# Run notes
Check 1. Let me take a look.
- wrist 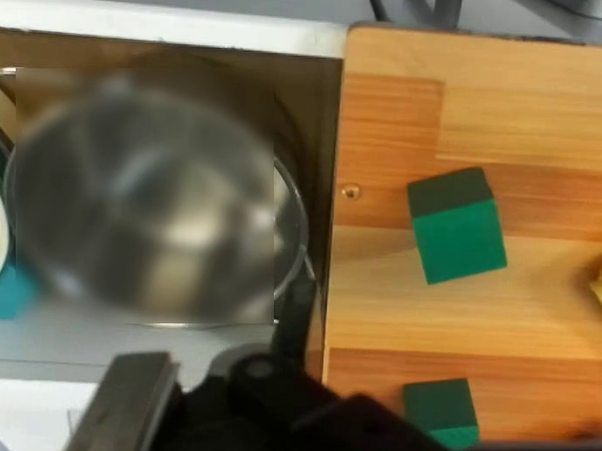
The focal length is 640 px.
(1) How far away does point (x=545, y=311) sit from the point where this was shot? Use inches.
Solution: 10.1 in
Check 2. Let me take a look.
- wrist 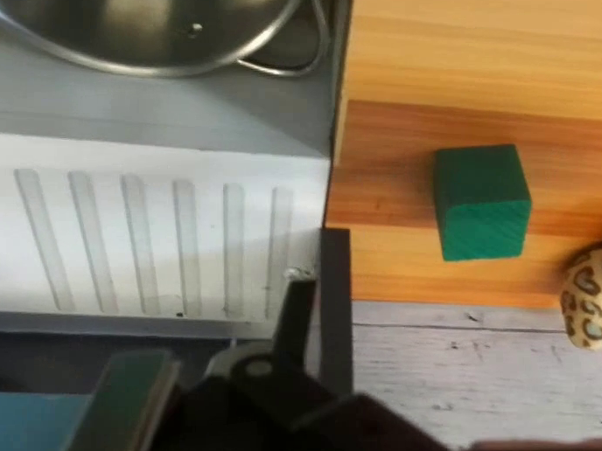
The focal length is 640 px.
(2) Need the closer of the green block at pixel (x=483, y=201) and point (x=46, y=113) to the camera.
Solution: the green block at pixel (x=483, y=201)
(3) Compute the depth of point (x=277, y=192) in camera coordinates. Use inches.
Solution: 9.5 in
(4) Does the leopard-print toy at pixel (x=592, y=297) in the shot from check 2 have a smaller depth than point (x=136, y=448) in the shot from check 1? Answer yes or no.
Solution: no
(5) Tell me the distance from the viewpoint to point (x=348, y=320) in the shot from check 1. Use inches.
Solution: 10.5 in
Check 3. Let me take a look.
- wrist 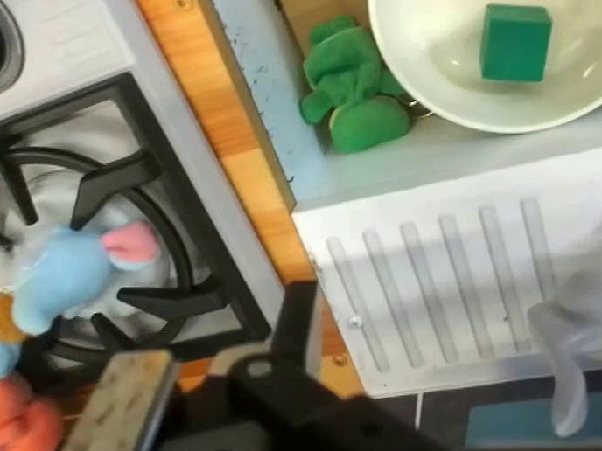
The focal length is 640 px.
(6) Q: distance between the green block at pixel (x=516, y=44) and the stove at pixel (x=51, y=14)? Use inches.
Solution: 7.9 in
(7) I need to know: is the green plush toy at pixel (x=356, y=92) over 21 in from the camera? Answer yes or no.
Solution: no
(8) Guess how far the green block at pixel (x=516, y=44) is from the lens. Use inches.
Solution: 11.6 in
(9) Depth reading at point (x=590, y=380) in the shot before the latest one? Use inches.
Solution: 10.5 in
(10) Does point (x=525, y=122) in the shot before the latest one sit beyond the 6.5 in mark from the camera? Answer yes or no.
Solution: yes
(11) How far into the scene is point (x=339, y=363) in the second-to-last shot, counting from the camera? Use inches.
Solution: 8.9 in
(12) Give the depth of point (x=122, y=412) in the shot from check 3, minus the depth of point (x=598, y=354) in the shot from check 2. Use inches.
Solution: -6.7 in
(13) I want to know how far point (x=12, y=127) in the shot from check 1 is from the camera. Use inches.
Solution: 12.7 in
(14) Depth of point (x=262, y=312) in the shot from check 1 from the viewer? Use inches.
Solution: 12.6 in
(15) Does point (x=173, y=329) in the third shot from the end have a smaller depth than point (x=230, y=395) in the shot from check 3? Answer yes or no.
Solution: no
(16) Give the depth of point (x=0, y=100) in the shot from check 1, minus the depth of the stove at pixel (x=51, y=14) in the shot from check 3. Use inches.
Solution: 2.1 in
